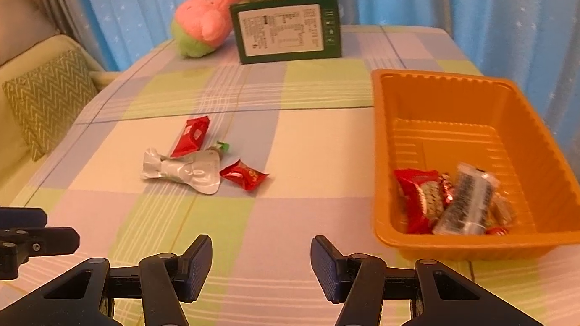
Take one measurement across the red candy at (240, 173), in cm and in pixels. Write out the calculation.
Actual size ≈ 4.3 cm
Edge pixels: (227, 166), (259, 183)
Apparent size = sqrt((259 - 227)^2 + (183 - 166)^2) = 36 px
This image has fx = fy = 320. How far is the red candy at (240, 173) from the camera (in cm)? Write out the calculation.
Depth = focal length * actual size / apparent size = 320 * 4.3 / 36 = 38.2 cm
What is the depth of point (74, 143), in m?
0.516
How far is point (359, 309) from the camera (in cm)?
6.6
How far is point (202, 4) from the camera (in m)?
0.642
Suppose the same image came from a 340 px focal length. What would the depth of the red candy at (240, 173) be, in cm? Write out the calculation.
Depth = focal length * actual size / apparent size = 340 * 4.3 / 36 = 40.6 cm
